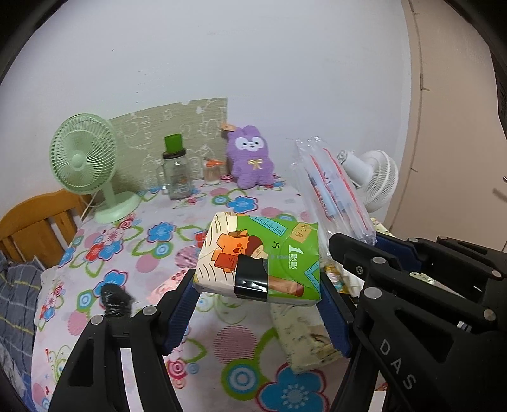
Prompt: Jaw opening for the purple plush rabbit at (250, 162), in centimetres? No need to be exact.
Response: 12

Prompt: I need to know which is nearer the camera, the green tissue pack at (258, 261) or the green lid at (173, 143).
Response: green tissue pack

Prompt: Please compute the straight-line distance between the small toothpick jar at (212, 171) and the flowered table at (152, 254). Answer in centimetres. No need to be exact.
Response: 33

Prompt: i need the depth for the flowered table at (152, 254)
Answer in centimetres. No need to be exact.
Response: 35

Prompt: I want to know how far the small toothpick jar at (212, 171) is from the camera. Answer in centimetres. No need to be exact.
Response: 59

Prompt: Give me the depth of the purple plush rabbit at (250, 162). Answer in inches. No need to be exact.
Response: 22

